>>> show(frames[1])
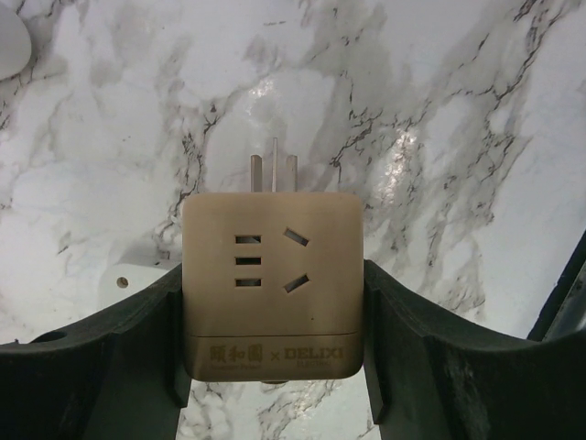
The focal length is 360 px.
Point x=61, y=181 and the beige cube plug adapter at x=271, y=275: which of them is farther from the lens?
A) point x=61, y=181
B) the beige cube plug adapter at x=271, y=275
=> A)
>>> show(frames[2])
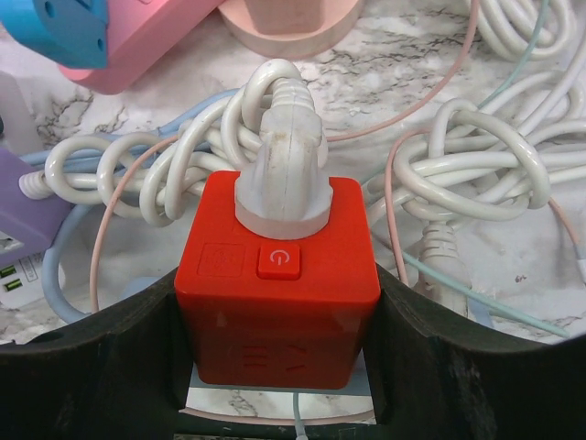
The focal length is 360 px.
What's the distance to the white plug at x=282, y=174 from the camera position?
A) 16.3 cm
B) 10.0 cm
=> B)
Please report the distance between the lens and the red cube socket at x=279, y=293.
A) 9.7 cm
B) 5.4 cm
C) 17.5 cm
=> A)
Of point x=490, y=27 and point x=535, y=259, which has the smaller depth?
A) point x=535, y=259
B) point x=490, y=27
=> B)
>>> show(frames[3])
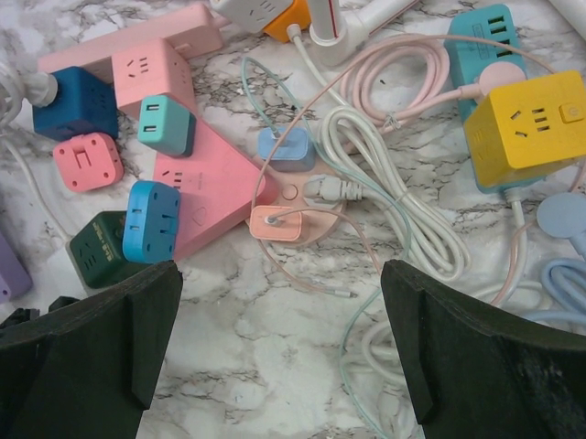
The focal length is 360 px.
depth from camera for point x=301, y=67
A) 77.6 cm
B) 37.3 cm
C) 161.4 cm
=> B)
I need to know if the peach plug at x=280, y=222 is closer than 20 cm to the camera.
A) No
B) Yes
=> A)
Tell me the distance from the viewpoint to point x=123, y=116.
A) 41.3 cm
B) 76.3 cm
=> A)
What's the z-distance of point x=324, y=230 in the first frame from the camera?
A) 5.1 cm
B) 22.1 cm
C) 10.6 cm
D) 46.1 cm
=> C)
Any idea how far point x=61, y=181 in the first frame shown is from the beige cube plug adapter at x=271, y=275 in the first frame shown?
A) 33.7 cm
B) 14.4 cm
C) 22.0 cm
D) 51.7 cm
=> B)
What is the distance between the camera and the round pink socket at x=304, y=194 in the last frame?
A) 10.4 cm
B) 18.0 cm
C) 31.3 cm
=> C)
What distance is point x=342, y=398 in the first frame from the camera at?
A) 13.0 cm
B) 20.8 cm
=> B)
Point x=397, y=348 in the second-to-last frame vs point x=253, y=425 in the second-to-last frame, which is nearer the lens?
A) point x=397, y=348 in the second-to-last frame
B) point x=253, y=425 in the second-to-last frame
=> A)
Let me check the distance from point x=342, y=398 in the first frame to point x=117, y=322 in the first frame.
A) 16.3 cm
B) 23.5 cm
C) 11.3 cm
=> A)
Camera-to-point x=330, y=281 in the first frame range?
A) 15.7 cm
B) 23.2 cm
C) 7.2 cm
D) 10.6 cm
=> D)
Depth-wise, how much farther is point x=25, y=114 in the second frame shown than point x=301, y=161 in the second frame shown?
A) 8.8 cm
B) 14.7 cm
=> B)
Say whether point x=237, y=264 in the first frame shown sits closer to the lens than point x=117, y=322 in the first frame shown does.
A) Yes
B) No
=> B)
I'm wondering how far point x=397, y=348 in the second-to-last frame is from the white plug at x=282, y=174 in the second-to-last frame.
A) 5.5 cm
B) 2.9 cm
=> A)
